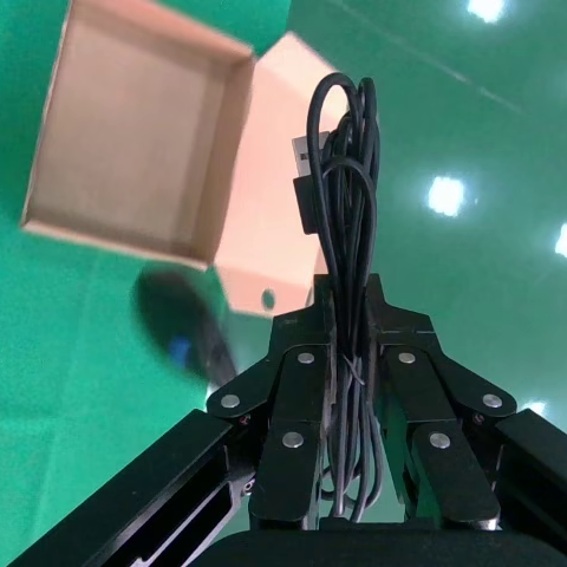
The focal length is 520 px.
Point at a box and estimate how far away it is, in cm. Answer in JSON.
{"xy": [162, 176], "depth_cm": 53.7}
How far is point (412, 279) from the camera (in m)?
0.757
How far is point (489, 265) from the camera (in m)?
0.848
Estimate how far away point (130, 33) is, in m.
0.509
